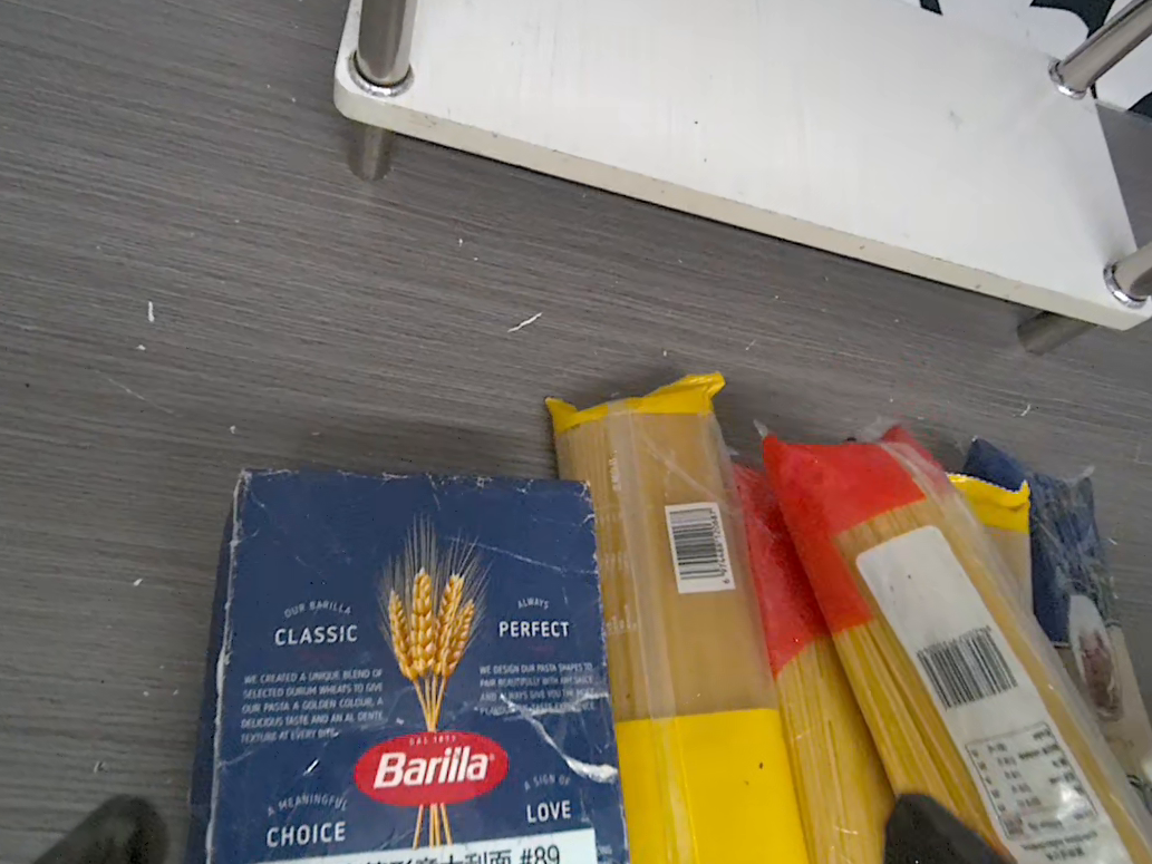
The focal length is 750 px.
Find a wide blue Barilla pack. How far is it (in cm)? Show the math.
Pixel: (418, 759)
Edges: (193, 792), (620, 792)
Size in pixels = 620 − 193 = 427 px
Physical size ≈ 14.1 cm
Distance from the camera = focal length × physical size ÷ size in pixels = 750 × 14.1 ÷ 427 = 24.8 cm
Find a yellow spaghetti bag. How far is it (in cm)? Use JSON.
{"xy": [700, 705], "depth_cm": 30.1}
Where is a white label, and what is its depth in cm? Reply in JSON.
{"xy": [944, 636], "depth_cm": 28.9}
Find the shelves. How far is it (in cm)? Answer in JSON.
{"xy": [745, 75], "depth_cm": 44.1}
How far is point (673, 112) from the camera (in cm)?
41.1
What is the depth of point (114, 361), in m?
0.340
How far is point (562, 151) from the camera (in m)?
0.379
